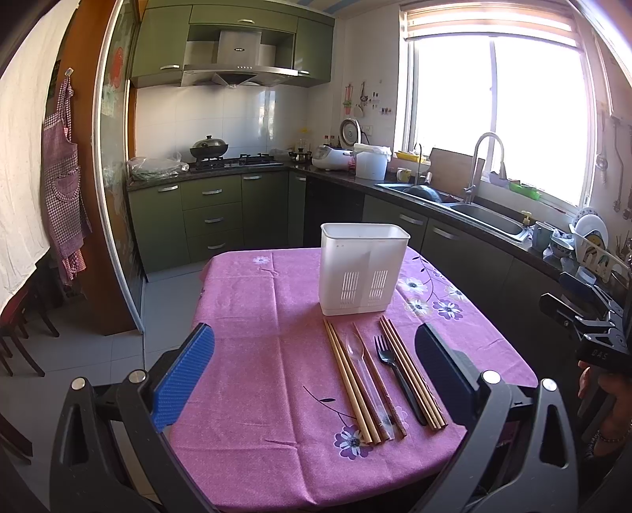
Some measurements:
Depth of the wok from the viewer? 162.1 cm
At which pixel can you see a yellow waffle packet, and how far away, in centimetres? yellow waffle packet not found
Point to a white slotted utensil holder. column 363, row 268
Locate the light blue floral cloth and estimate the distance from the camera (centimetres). not visible
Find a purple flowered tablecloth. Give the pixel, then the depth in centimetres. column 256, row 355, 34.4 cm
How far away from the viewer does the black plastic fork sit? 32.4 cm
